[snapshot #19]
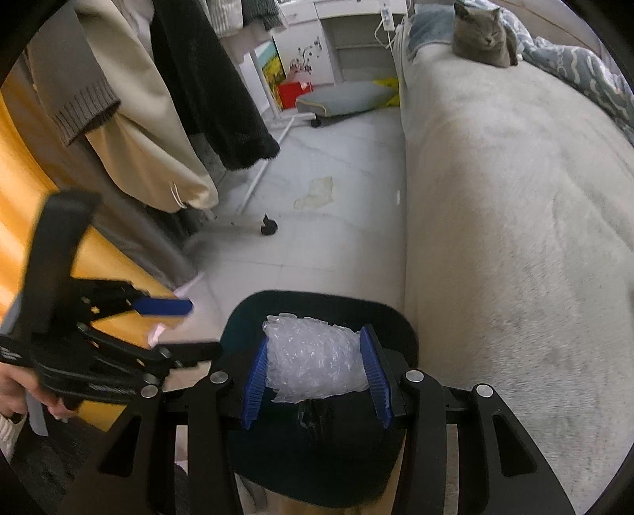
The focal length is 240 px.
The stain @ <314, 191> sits seventy-seven centimetres from the camera.
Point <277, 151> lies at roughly forty-four centimetres from the camera.
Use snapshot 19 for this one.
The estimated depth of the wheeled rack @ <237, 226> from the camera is seventy-one centimetres.
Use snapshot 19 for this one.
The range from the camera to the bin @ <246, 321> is twenty-nine centimetres.
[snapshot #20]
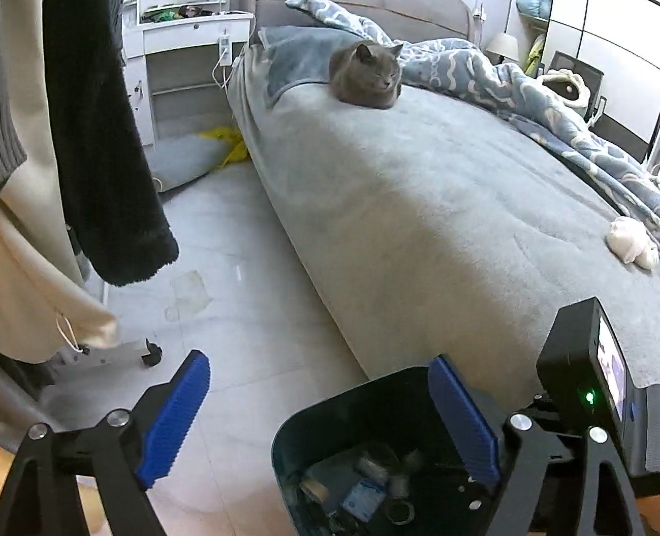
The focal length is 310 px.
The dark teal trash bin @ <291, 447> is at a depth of thirty-two centimetres.
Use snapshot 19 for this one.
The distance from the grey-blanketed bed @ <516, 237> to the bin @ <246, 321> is twenty-nine centimetres.
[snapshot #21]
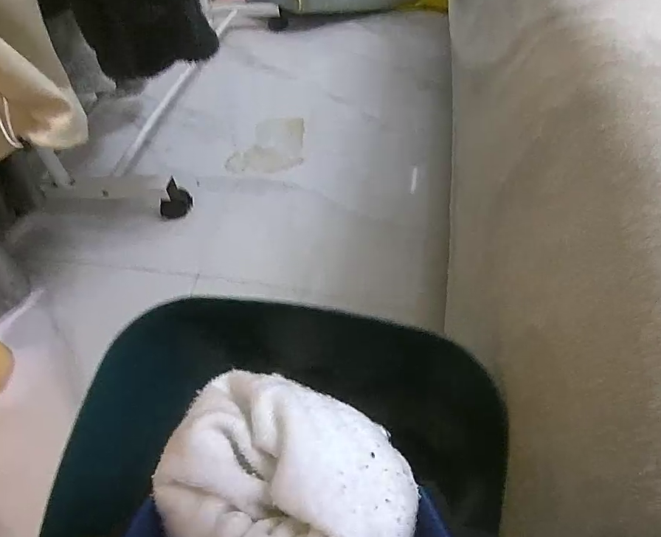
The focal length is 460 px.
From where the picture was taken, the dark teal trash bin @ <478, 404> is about twenty centimetres away.
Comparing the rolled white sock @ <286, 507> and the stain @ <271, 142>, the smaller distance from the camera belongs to the rolled white sock.
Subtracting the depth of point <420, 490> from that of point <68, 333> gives forty-six centimetres.
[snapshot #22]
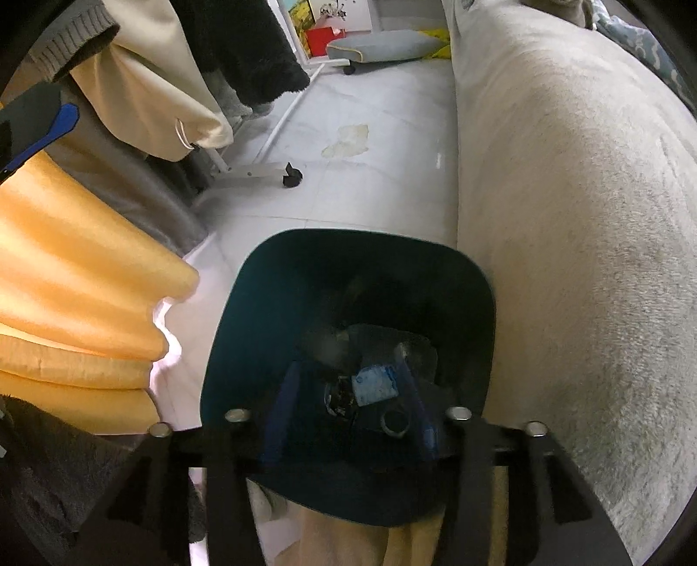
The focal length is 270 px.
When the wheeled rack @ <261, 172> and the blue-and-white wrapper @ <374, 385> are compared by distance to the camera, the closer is the blue-and-white wrapper.
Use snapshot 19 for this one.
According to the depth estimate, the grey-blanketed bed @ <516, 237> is eleven centimetres from the camera.
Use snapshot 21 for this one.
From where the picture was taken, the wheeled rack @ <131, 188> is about sixty-three centimetres away.
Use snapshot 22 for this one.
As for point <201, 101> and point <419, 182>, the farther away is point <419, 182>.
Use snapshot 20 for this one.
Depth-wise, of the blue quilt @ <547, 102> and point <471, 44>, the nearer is the blue quilt @ <547, 102>.
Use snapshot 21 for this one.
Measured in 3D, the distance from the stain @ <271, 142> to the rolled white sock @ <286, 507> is seventy-three centimetres.
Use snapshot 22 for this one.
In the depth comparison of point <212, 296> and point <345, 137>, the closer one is point <212, 296>.
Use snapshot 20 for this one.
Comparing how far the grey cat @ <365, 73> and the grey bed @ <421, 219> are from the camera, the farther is the grey cat.
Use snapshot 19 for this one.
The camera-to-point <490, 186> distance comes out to fourteen centimetres.
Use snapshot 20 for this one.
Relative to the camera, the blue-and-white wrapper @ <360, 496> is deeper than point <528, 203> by seven centimetres.
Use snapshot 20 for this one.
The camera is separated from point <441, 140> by forty-eight centimetres.
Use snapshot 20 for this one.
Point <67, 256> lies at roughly twenty-five centimetres from the camera.
